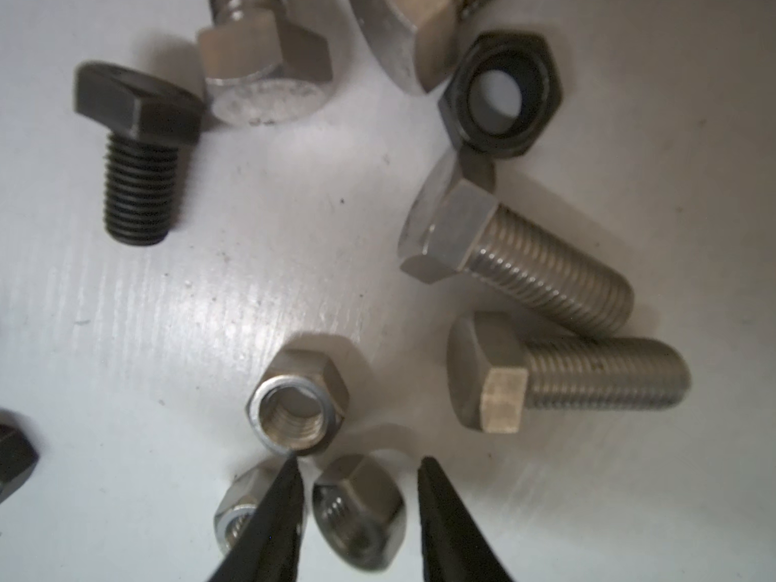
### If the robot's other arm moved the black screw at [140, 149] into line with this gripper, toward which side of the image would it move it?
right

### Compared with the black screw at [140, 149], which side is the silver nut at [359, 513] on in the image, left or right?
right

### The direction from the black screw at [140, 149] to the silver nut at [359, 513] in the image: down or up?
down

